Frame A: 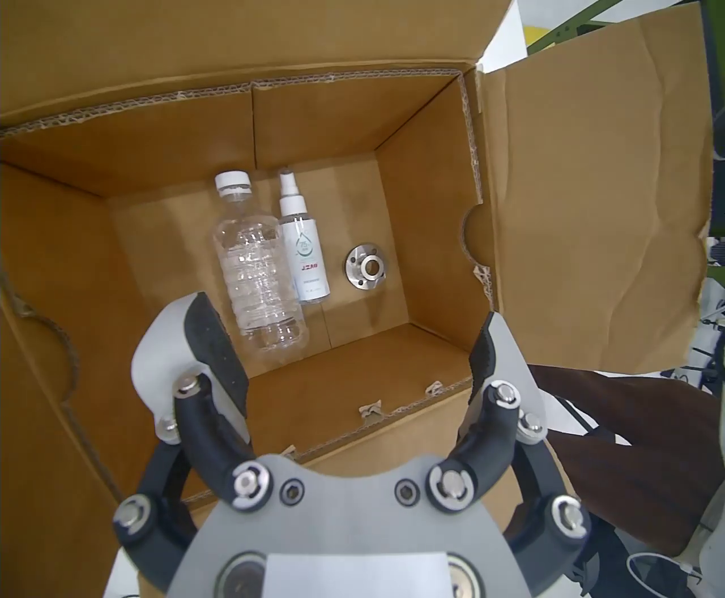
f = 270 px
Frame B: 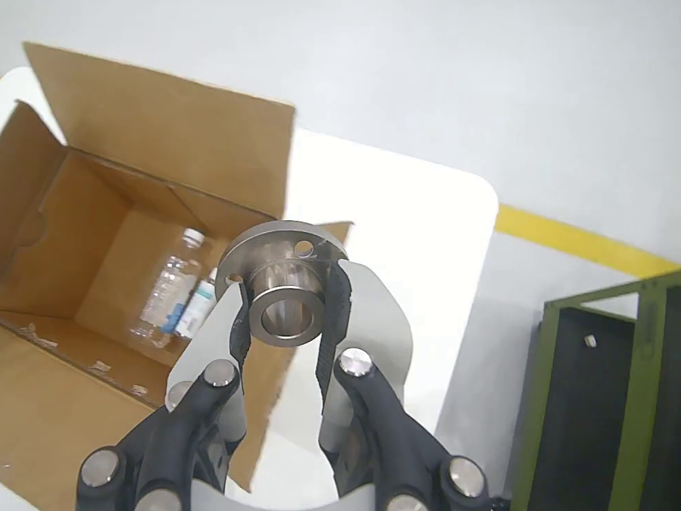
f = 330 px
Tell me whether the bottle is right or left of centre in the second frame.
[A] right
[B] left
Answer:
[B]
